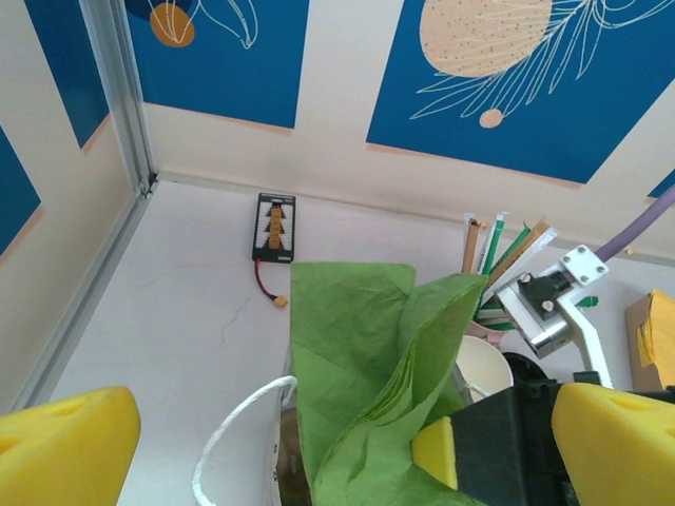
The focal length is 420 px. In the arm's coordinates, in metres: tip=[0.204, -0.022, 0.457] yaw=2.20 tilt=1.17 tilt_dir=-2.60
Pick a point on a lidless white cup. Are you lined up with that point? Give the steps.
Lidless white cup: at (490, 364)
Spot straight below the gripper: below the image
Offset right in the image ~ 0.233 m
Offset up in the image ~ 0.179 m
Image right, in the arm's axes = (cos(yaw), sin(yaw)) = (cos(2.20), sin(2.20)) = (-0.589, 0.808)
Image up, in the arm's axes = (-sin(yaw), cos(yaw)) = (-0.808, -0.589)
Move = offset right * image right + offset up * image up = 0.233 * (-0.589, 0.808) + 0.179 * (-0.808, -0.589) = (-0.282, 0.083) m
Goal = tip + move = (0.204, -0.022) + (-0.282, 0.083) = (-0.078, 0.061) m
Distance to move = sqrt((-0.282)**2 + 0.083**2) = 0.294 m
Lined up (within 0.02 m)? 0.294 >= 0.02, so no
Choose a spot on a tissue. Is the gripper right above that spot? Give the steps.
Tissue: at (359, 349)
Spot straight below the gripper: below the image
Offset right in the image ~ 0.035 m
Offset up in the image ~ 0.086 m
Image right, in the arm's axes = (cos(yaw), sin(yaw)) = (cos(2.20), sin(2.20)) = (-0.589, 0.808)
Image up, in the arm's axes = (-sin(yaw), cos(yaw)) = (-0.808, -0.589)
Move = offset right * image right + offset up * image up = 0.035 * (-0.589, 0.808) + 0.086 * (-0.808, -0.589) = (-0.090, -0.022) m
Goal = tip + move = (0.204, -0.022) + (-0.090, -0.022) = (0.114, -0.044) m
Distance to move = sqrt((-0.090)**2 + (-0.022)**2) = 0.093 m
Lined up (within 0.02 m)? 0.093 >= 0.02, so no
